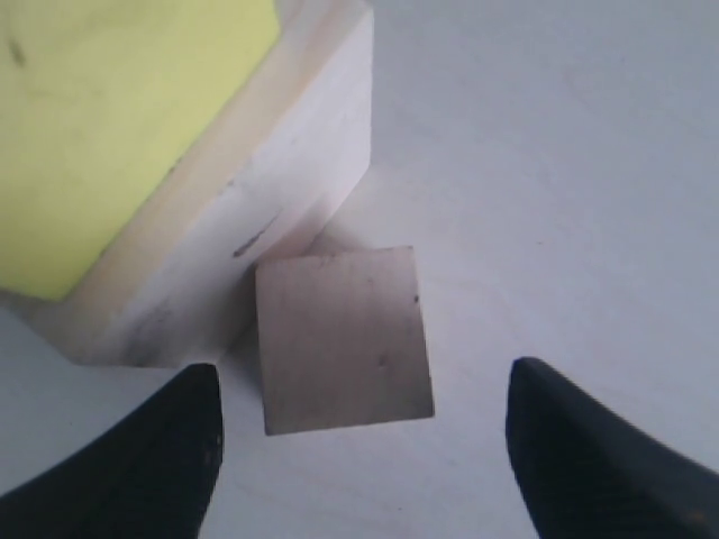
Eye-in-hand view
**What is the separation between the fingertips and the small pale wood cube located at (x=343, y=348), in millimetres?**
13 mm

